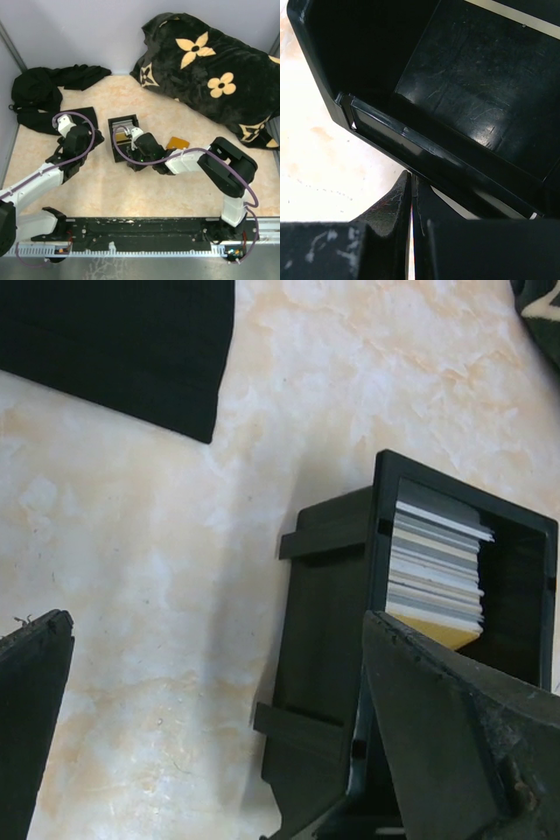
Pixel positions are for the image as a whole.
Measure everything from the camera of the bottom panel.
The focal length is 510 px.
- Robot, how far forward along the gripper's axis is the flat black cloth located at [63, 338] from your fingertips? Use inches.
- 5.7 inches.
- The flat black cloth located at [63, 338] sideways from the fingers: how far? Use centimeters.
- Left 7.0 centimeters.
